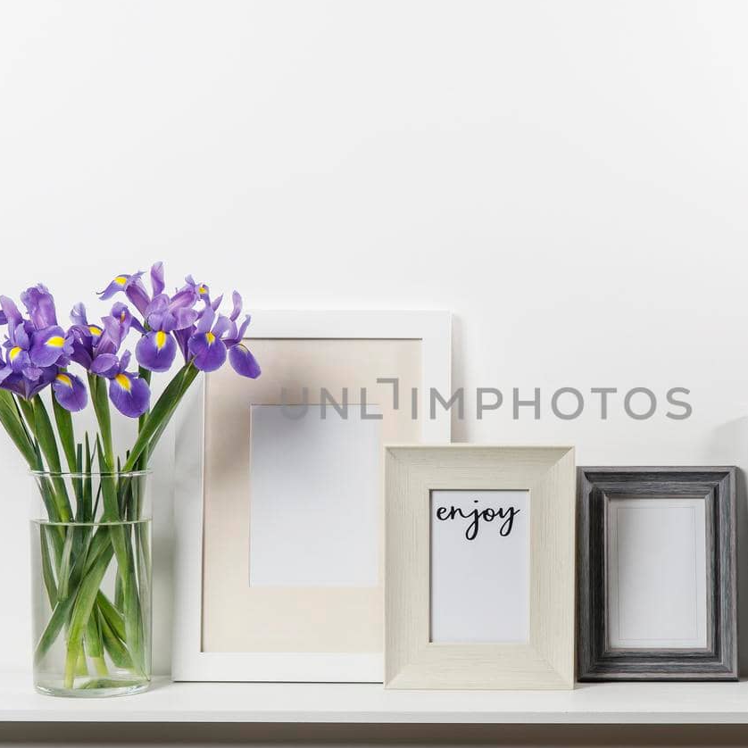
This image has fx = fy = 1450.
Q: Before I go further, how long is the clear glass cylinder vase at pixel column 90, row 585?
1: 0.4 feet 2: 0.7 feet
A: 2
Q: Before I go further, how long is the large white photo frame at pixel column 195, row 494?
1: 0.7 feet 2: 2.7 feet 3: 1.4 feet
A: 3
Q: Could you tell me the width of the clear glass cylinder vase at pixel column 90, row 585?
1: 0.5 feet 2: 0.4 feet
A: 2
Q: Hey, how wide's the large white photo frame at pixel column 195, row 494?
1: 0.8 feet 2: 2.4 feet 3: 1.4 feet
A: 1
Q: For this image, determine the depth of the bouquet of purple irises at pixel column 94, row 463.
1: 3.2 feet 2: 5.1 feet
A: 2
